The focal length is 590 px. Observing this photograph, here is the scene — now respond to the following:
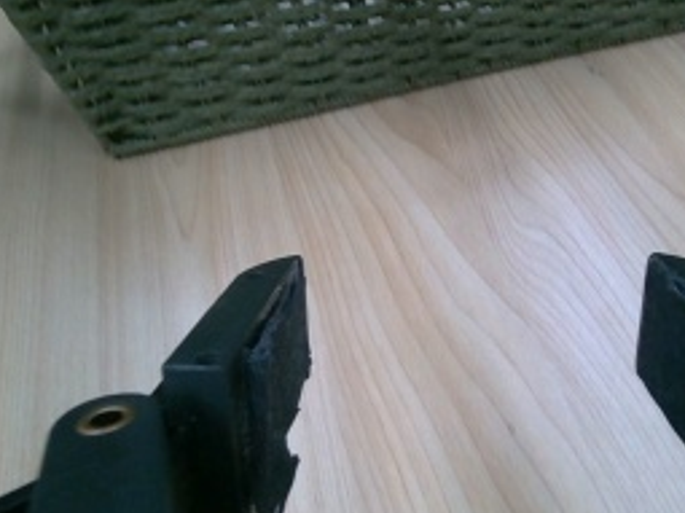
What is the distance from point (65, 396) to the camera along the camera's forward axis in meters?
0.254

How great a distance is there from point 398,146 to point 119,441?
0.824 feet

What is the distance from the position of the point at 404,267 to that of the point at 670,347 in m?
0.180

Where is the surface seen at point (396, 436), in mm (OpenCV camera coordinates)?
(21, 68, 220)

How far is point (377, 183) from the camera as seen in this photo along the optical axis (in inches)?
11.34

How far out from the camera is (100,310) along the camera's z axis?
27.4cm

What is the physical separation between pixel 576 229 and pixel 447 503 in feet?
0.434

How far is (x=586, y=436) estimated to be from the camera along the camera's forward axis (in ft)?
0.679

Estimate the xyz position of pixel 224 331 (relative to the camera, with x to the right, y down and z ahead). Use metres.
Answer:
(-0.015, 0.010, 0.080)

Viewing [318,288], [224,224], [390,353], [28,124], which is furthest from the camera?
[28,124]

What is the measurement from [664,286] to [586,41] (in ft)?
0.897

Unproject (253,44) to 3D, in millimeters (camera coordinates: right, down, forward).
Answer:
(-40, -99, 281)

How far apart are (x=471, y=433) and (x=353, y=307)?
0.073 m

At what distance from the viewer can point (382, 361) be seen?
237mm

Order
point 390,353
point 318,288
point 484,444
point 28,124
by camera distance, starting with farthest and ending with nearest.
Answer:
1. point 28,124
2. point 318,288
3. point 390,353
4. point 484,444

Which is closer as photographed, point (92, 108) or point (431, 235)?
point (431, 235)

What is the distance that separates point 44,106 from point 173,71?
113 mm

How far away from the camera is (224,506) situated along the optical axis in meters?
0.075

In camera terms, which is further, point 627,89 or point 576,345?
point 627,89

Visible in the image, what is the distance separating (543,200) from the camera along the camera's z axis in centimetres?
26.7

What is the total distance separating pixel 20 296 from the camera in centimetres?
28.6

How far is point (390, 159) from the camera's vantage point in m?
0.295

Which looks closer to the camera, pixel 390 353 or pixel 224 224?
pixel 390 353
